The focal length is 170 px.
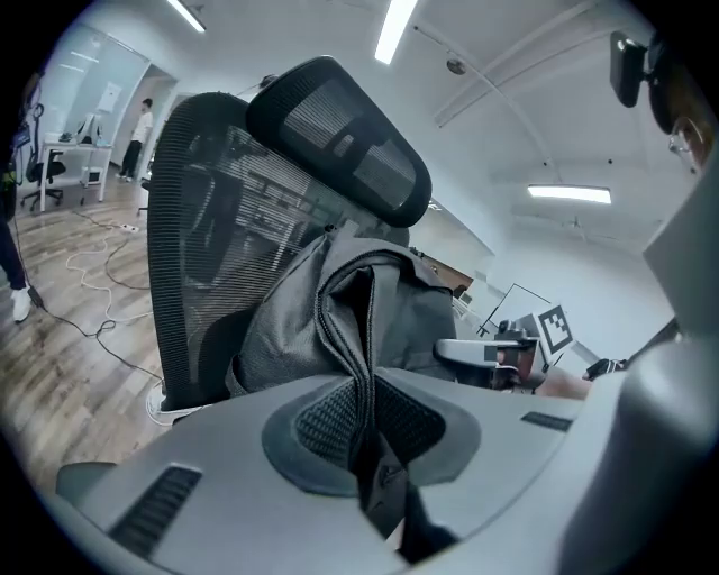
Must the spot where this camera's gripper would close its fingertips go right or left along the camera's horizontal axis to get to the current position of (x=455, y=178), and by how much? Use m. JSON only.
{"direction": "right", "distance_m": 1.711}

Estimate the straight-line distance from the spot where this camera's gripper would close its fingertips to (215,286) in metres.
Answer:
0.232

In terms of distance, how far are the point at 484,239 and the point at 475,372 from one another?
12.916ft

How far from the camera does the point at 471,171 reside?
2.499 metres

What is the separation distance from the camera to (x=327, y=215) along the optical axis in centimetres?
28.4

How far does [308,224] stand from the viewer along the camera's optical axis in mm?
266

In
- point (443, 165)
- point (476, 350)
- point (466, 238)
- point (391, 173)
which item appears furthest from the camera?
point (466, 238)

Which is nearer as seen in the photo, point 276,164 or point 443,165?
point 276,164

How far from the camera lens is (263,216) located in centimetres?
21.2

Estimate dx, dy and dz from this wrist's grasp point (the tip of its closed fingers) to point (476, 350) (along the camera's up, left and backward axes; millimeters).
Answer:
(-26, -135, -70)

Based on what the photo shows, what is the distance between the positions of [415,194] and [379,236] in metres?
0.122

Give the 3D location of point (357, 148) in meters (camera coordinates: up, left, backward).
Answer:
(0.233, 0.006, -0.239)

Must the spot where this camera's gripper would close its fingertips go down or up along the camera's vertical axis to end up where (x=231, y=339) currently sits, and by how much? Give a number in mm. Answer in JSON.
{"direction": "down", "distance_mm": 31}

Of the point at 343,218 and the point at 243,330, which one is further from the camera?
the point at 343,218

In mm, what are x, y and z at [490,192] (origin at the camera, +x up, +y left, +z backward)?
(1906, -2592, -2672)

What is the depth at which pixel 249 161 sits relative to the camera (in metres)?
0.169

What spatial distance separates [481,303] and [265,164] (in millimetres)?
4076

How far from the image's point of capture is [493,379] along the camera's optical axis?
0.174 meters

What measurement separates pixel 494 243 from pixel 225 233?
435.0 cm

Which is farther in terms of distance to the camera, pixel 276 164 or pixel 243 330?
pixel 243 330

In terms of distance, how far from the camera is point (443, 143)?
227.9 cm

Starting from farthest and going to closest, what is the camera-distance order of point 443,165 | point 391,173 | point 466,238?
point 466,238
point 443,165
point 391,173

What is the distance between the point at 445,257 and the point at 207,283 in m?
4.727

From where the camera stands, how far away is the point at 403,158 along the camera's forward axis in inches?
11.37

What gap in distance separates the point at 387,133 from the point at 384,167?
68mm

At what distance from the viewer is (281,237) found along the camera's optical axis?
0.795 feet

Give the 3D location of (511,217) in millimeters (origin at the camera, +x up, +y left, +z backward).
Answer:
(1554, -3334, -2884)
